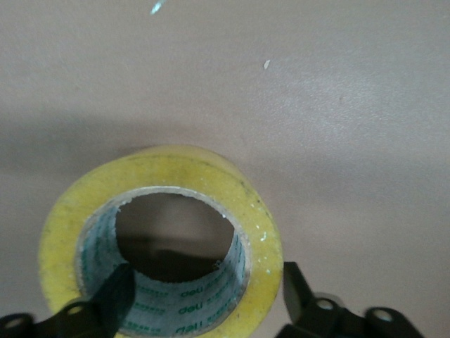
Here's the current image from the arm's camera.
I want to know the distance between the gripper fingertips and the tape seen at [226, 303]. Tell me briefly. Right now, the tape seen at [226, 303] is 27 mm from the gripper tips.
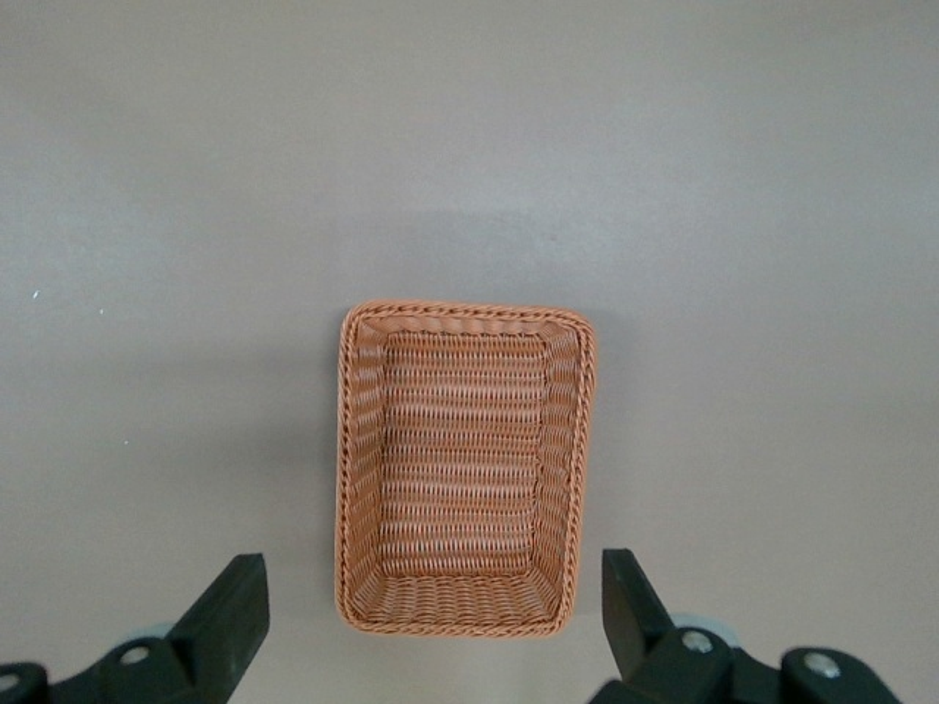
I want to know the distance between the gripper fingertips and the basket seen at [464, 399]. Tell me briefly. Right now, the basket seen at [464, 399] is 439 mm from the gripper tips.
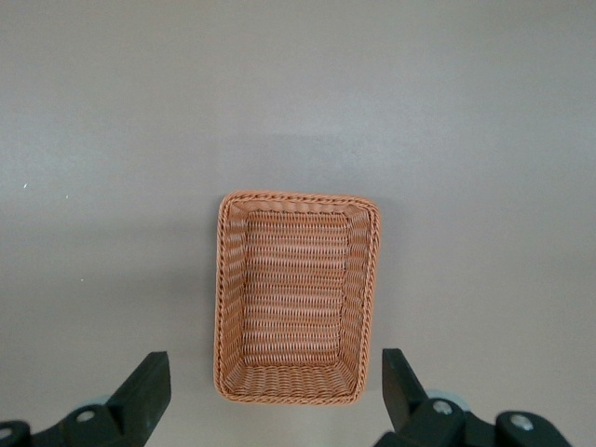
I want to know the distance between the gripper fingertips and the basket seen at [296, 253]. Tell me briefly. Right now, the basket seen at [296, 253] is 440 mm from the gripper tips.
